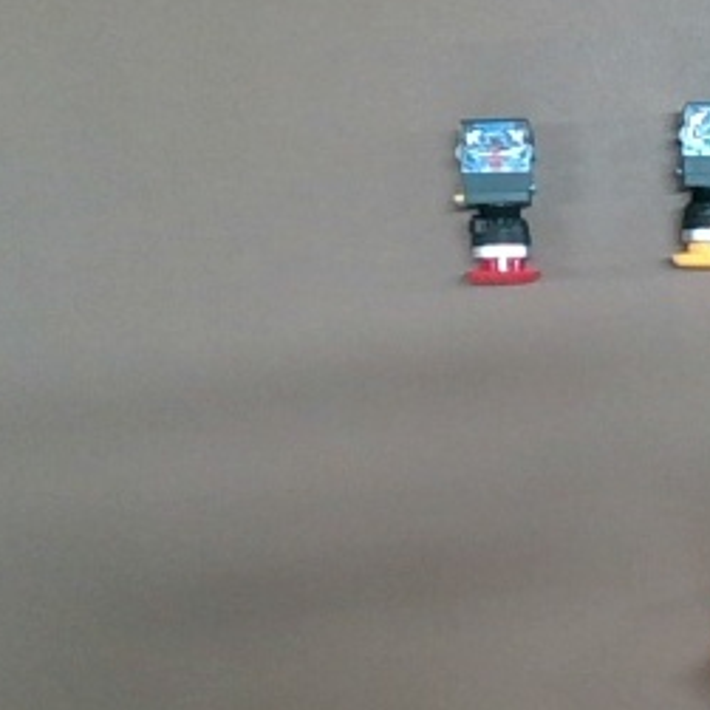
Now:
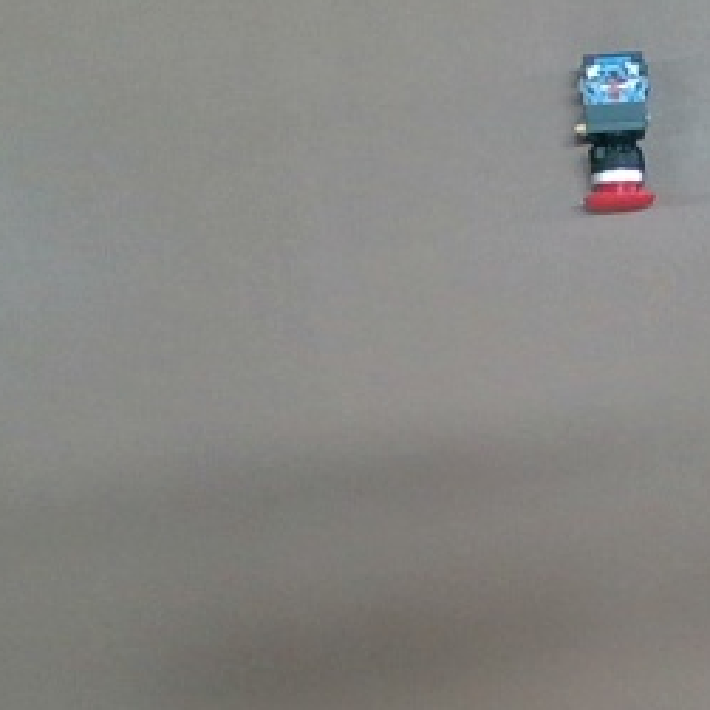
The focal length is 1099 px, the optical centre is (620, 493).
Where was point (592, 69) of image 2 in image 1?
[472, 135]
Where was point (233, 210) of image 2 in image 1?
[81, 273]
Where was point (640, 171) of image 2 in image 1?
[525, 245]
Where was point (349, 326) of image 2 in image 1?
[211, 400]
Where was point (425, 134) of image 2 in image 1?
[292, 196]
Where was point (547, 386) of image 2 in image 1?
[426, 467]
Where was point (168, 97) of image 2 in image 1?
[5, 148]
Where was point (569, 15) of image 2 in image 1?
[450, 72]
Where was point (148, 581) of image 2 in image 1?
out of view
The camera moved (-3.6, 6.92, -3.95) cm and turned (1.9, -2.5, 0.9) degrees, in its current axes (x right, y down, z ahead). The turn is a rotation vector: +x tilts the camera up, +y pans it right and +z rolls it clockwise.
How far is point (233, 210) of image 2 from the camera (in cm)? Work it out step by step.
In image 1: (81, 273)
Lens distortion: small
With the camera's turn undone = (81, 273) rotated by (-1.9, 2.5, -0.9) degrees = (139, 323)
Shift in y = 323 − 210 = 113 px
Pixels from centre = 323 − 493 = -170 px
Depth = (focal length × move down − pixels from centre × move ahead) ÷ shift = (1099 × 6.92 − (-170) × (-3.95)) ÷ 113 = (7605.08 − 671.5) ÷ 113 = 6933.58 ÷ 113 = 61.4 cm
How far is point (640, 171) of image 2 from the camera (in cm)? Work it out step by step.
In image 1: (525, 245)
Lens distortion: small
With the camera's turn undone = (525, 245) rotated by (-1.9, 2.5, -0.9) degrees = (570, 285)
Shift in y = 285 − 171 = 114 px
Pixels from centre = 285 − 493 = -208 px
Depth = (focal length × move down − pixels from centre × move ahead) ÷ shift = (1099 × 6.92 − (-208) × (-3.95)) ÷ 114 = (7605.08 − 821.6) ÷ 114 = 6783.48 ÷ 114 = 59.5 cm
